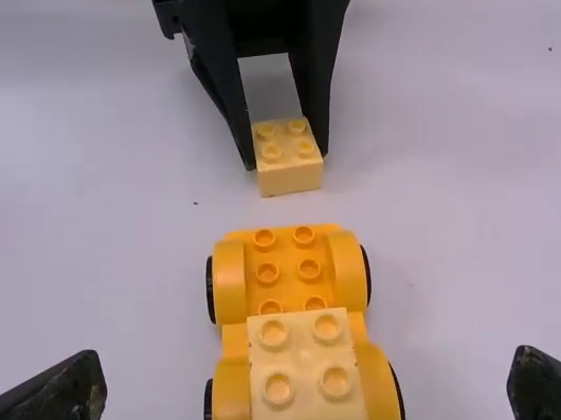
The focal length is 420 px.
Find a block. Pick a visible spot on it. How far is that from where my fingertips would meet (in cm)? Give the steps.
Where the fingertips would meet: pixel (308, 371), depth ≈ 9.5 cm
Block: pixel (288, 156), depth ≈ 20.0 cm
Forward = object depth - fingertip depth = 20.0 - 9.5 = 10.5 cm
Right of the fingertips ≈ -0.9 cm
Down from the fingertips ≈ -6.5 cm
Distance = sqrt(forward^2 + right^2 + down^2) = sqrt(10.5^2 + (-0.9)^2 + (-6.5)^2) = 12.4 cm
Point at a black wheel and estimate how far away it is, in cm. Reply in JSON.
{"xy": [209, 384], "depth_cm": 13.1}
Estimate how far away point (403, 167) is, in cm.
22.6
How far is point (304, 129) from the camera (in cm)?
20.8
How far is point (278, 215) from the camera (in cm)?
20.3
